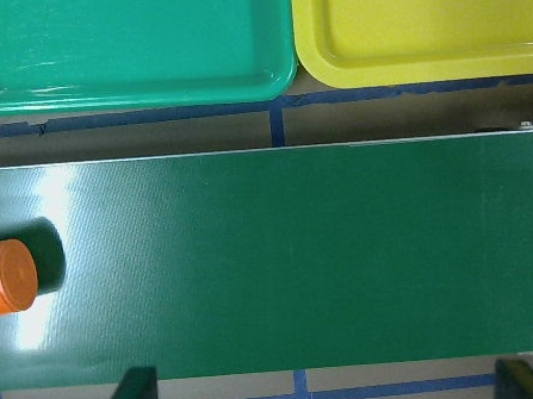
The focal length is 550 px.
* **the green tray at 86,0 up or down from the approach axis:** Up.
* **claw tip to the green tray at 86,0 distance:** 356 mm.
